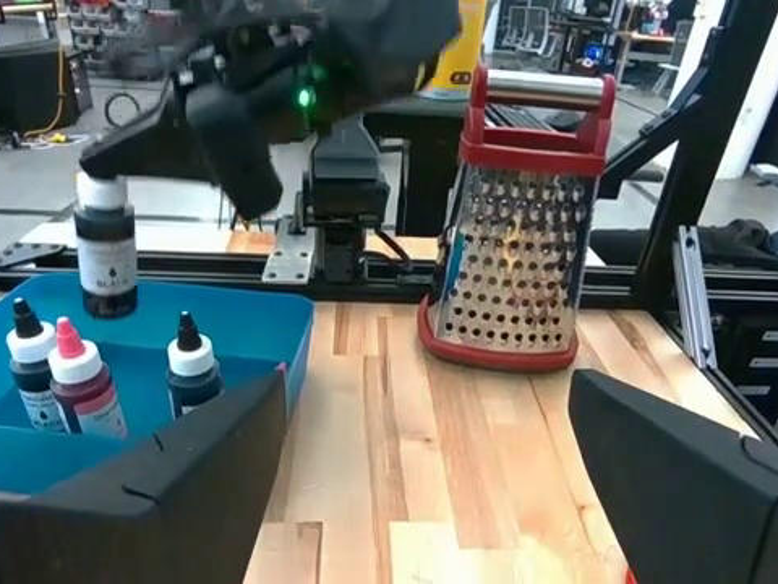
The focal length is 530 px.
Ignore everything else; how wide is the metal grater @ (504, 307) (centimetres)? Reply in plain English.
Roughly 11.4 centimetres.
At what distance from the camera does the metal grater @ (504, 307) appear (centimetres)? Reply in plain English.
46.4 centimetres, roughly.
